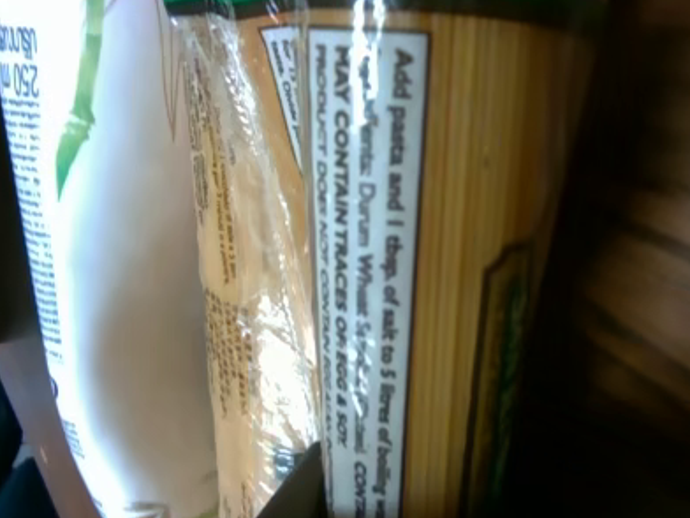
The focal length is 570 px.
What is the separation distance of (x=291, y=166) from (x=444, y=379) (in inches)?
1.78

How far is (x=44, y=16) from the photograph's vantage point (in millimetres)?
105

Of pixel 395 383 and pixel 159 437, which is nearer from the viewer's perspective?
pixel 395 383

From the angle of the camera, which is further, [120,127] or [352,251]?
[120,127]

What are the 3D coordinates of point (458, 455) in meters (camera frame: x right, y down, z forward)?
(0.013, 0.022, 0.063)

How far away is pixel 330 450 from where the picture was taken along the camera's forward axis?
0.221 feet

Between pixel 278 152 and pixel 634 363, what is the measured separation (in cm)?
6.2

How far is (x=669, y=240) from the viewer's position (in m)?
0.069

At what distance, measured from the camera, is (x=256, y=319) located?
4.16 inches

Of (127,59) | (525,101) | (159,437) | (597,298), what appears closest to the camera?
(525,101)

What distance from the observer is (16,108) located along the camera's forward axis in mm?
113

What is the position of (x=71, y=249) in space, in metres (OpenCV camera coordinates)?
(-0.051, -0.002, 0.114)

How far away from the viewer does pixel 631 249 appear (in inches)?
2.89

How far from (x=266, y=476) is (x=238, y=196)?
5.4 cm

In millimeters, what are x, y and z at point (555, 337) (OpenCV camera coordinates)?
(33, 12, 85)

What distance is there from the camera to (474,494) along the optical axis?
0.066m

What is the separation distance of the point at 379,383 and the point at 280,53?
0.168 ft

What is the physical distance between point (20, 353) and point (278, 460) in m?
0.449

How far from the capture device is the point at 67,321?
4.67 inches

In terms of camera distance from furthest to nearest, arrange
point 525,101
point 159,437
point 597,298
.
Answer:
point 159,437, point 597,298, point 525,101

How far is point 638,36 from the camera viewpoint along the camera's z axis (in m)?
0.068

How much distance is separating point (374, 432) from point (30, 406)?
512mm
